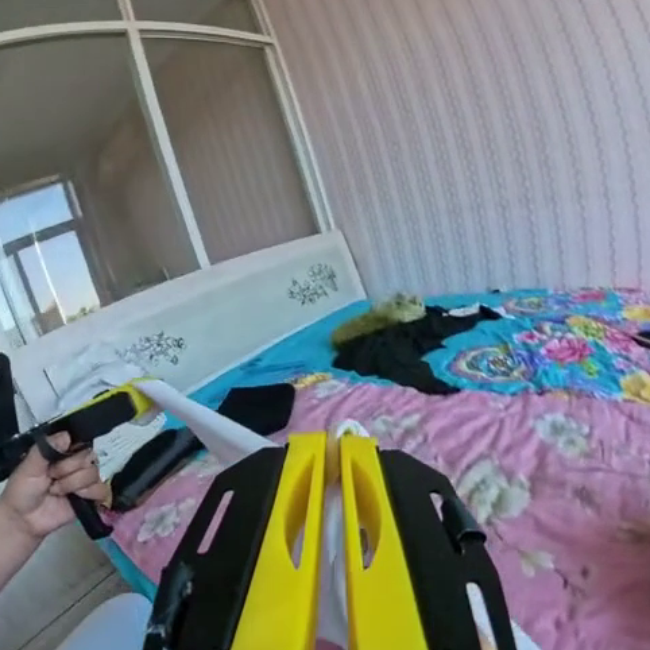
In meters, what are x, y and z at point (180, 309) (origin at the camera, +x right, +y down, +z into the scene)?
(-0.736, -0.104, 1.910)

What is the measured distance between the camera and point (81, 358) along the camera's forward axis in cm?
154.1

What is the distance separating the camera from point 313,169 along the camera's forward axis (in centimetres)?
276.8

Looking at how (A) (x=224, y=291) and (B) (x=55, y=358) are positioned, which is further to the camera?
(A) (x=224, y=291)

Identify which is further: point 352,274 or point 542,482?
point 352,274

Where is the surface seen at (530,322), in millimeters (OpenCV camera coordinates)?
(977, -55, 1706)

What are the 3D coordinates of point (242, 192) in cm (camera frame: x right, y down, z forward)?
(-66.8, -111.7, 312.5)

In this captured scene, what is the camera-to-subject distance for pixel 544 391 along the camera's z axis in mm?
1124

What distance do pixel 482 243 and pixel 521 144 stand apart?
0.65 metres

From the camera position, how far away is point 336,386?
1.54 metres

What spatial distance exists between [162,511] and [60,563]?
1.05 meters

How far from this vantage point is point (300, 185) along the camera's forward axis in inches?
111.87

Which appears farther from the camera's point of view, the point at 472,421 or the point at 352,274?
the point at 352,274

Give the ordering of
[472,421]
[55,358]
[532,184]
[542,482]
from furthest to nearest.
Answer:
[532,184] > [55,358] > [472,421] > [542,482]

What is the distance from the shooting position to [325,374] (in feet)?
5.58

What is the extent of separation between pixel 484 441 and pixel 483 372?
0.46 meters

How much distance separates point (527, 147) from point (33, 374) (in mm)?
2730

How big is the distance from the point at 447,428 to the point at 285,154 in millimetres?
2453

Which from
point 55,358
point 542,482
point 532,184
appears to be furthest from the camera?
point 532,184

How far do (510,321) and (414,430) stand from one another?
1012 mm

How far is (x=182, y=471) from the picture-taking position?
3.982ft

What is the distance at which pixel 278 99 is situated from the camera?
266.0cm

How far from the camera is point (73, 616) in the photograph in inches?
51.41
